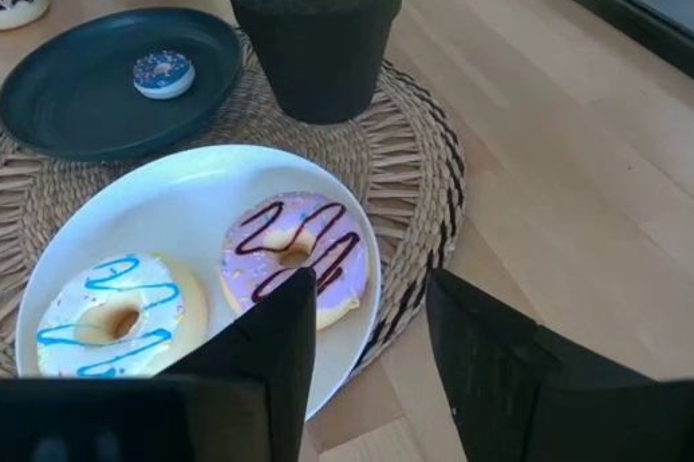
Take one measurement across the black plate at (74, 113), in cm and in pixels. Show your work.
True span ≈ 18.9 cm
Opposite edges: (1, 126), (240, 46)
Span in the image = √((240 − 1)² + (126 − 46)²) = 252 px
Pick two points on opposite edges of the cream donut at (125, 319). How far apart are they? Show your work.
True span ≈ 8.0 cm
Opposite edges: (44, 318), (207, 312)
Span in the image = √((207 − 44)² + (318 − 312)²) = 163 px
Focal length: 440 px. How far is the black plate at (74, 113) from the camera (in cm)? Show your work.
Depth = focal length × true span ÷ span in the image = 440 × 18.9 ÷ 252 = 33.0 cm
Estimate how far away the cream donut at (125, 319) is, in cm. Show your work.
Depth = focal length × true span ÷ span in the image = 440 × 8.0 ÷ 163 = 21.6 cm
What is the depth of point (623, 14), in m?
0.398
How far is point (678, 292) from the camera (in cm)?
24.7
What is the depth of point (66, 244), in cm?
26.5
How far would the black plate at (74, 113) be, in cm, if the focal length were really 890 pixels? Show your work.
Depth = focal length × true span ÷ span in the image = 890 × 18.9 ÷ 252 = 66.8 cm
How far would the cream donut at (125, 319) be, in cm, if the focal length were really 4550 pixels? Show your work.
Depth = focal length × true span ÷ span in the image = 4550 × 8.0 ÷ 163 = 223.3 cm
